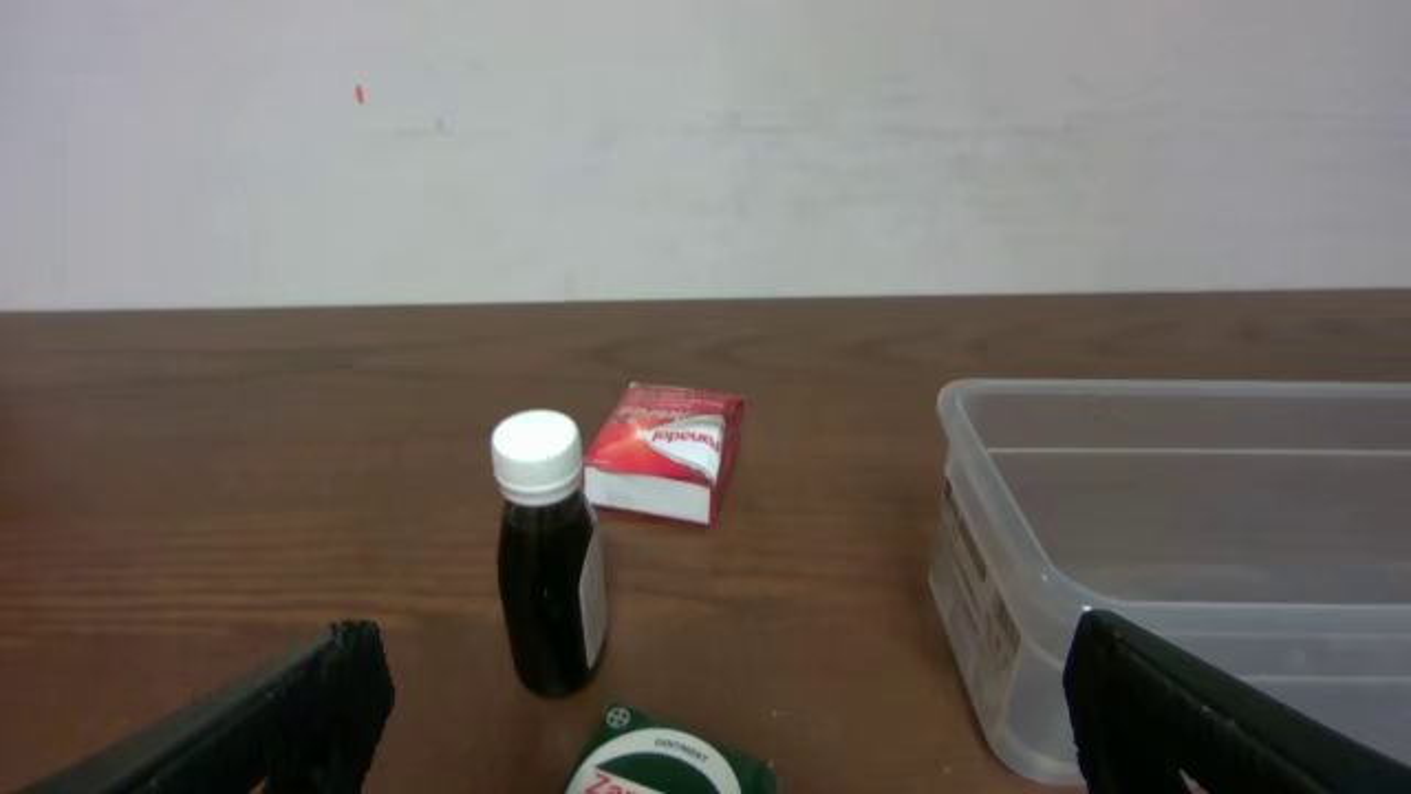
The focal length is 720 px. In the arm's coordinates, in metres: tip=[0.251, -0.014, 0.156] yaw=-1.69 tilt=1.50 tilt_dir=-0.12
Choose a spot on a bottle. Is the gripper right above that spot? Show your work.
Bottle: pixel (547, 561)
Where the gripper would land: below the picture
Error right in the picture ≈ -0.053 m
Error up in the picture ≈ 0.123 m
Picture right, in the arm's axes = (cos(yaw), sin(yaw)) = (cos(-1.69), sin(-1.69)) = (-0.119, -0.993)
Picture up, in the arm's axes = (-sin(yaw), cos(yaw)) = (0.993, -0.119)
Move = error right × picture right + error up × picture up = -0.053 × (-0.119, -0.993) + 0.123 × (0.993, -0.119) = (0.128, 0.038) m
New position = tip + move = (0.251, -0.014) + (0.128, 0.038) = (0.379, 0.024) m
Distance to move = √(0.128² + 0.038²) = 0.134 m
Lined up (within 0.02 m)? 0.134 ≥ 0.02, so no
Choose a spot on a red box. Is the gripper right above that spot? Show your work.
Red box: pixel (669, 451)
Where the gripper would land: below the picture
Error right in the picture ≈ -0.018 m
Error up in the picture ≈ 0.240 m
Picture right, in the arm's axes = (cos(yaw), sin(yaw)) = (cos(-1.69), sin(-1.69)) = (-0.119, -0.993)
Picture up, in the arm's axes = (-sin(yaw), cos(yaw)) = (0.993, -0.119)
Move = error right × picture right + error up × picture up = -0.018 × (-0.119, -0.993) + 0.240 × (0.993, -0.119) = (0.240, -0.011) m
New position = tip + move = (0.251, -0.014) + (0.240, -0.011) = (0.491, -0.025) m
Distance to move = √(0.240² + (-0.011)²) = 0.240 m
Lined up (within 0.02 m)? 0.240 ≥ 0.02, so no
